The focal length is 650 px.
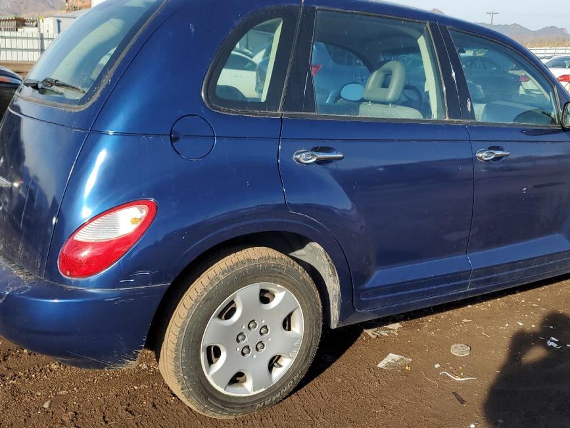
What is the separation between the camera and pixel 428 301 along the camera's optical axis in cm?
351

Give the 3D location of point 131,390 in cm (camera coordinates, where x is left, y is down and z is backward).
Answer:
(74, 86, -321)

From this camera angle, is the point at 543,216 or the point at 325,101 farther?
the point at 543,216

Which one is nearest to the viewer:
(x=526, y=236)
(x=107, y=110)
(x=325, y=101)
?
(x=107, y=110)

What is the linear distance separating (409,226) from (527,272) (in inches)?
42.4

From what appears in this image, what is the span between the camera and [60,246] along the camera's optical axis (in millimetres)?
2550

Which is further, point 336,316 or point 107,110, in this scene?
point 336,316

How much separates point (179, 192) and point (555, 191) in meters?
2.40

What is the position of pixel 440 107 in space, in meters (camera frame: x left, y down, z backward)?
(-0.83, -0.57, -3.43)

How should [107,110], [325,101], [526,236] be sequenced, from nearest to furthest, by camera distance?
[107,110] < [325,101] < [526,236]

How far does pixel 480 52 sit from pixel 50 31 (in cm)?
3531

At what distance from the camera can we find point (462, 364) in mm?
3572

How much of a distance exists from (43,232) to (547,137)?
2.84 m

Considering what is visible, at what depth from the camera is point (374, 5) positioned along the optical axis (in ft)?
11.0

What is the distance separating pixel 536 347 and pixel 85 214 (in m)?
2.69

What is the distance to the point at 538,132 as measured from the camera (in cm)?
379

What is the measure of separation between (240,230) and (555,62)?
15105 millimetres

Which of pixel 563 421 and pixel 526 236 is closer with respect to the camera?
pixel 563 421

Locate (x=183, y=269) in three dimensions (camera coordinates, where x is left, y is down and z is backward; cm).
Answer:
(41, 23, -266)

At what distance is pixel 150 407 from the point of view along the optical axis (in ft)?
10.1

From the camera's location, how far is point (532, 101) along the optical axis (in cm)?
390

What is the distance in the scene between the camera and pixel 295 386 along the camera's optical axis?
312 centimetres

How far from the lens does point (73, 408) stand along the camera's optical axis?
304 centimetres
